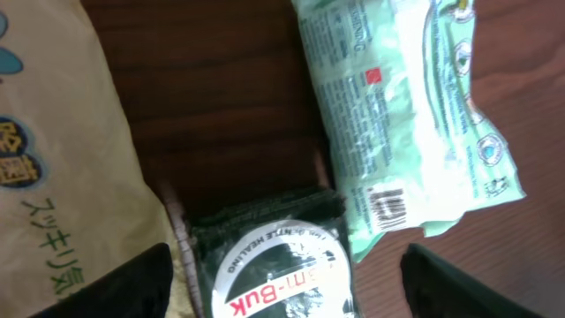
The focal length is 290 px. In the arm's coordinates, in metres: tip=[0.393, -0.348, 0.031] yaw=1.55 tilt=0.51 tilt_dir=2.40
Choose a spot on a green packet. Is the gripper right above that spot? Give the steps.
Green packet: pixel (271, 246)
Spot straight below the gripper: (271, 249)
Error right in the picture ~ 0.000 m
Error up in the picture ~ 0.001 m
Picture right, in the arm's axes = (cos(yaw), sin(yaw)) = (cos(1.55), sin(1.55)) = (0.021, 1.000)
Picture up, in the arm's axes = (-sin(yaw), cos(yaw)) = (-1.000, 0.021)
Move = error right * picture right + error up * picture up = 0.000 * (0.021, 1.000) + 0.001 * (-1.000, 0.021) = (-0.001, 0.000) m
Goal = tip + move = (0.393, -0.348) + (-0.001, 0.000) = (0.392, -0.348) m
Length of the move = sqrt((-0.001)**2 + 0.000**2) = 0.001 m
Lined up (within 0.02 m)? 0.001 < 0.02, so yes
